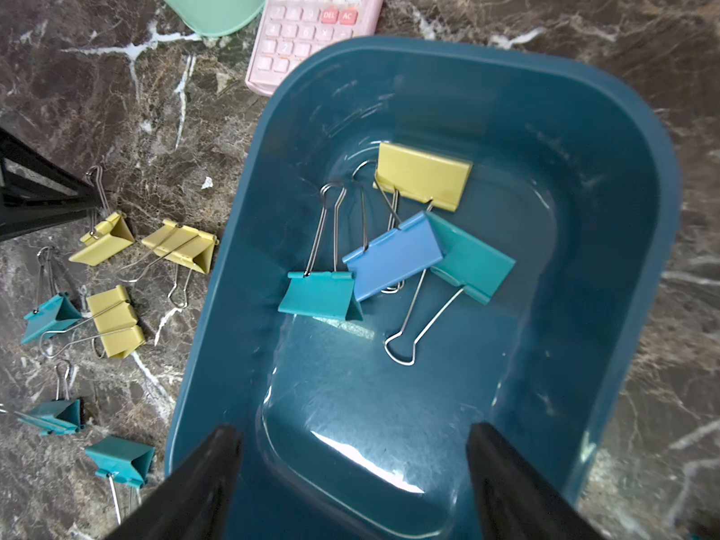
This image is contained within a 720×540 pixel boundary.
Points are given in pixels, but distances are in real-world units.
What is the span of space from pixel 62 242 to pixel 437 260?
34.5cm

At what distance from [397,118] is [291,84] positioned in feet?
0.199

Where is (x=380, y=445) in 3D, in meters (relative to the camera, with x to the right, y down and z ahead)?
(0.013, 0.100, 0.184)

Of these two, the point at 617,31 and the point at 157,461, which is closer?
the point at 617,31

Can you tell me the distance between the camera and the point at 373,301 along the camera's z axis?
0.189 metres

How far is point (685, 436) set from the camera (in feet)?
0.493

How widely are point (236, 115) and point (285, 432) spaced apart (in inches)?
8.53

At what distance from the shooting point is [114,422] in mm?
250

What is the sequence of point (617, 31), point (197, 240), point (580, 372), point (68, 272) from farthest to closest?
point (68, 272), point (197, 240), point (617, 31), point (580, 372)

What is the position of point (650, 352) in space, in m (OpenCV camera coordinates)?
(0.143, 0.038, 0.155)

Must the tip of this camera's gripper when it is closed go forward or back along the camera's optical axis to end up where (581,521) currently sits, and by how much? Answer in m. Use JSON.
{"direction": "back", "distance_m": 0.034}

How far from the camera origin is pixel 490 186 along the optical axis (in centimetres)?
17.5

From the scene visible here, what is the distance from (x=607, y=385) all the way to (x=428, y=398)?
0.304 ft

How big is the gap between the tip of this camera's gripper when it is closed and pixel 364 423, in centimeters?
10.0

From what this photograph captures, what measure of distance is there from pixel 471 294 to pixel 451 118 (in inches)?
3.39

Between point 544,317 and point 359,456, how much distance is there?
5.15 inches

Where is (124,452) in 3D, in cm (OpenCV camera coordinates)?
(-18.4, 13.3, 22.9)

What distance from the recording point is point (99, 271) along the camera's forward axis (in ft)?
0.855

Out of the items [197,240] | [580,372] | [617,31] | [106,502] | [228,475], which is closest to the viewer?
[228,475]

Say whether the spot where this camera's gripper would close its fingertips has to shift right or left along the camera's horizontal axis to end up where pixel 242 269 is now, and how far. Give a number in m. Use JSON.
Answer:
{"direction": "left", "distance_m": 0.058}

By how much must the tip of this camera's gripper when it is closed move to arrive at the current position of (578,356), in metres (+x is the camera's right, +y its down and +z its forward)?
(0.090, -0.019, 0.028)

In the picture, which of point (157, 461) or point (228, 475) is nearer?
point (228, 475)

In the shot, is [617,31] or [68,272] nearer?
[617,31]

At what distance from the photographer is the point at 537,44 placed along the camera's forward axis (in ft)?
0.573

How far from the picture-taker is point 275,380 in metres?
0.202

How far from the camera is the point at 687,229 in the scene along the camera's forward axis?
0.153m

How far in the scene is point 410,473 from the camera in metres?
0.179
